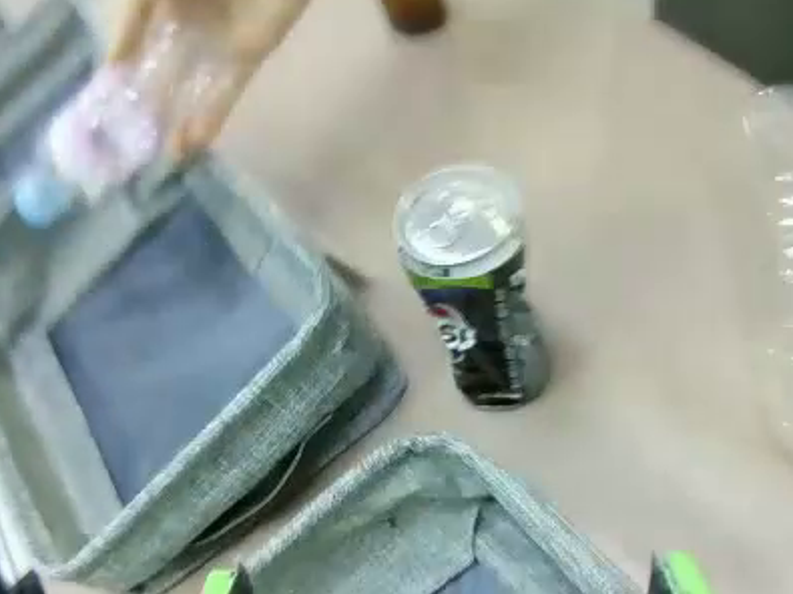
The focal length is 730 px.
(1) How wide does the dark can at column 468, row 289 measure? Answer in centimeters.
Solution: Probably around 4.7cm.
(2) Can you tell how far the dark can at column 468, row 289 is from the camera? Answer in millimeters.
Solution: Close to 305mm.
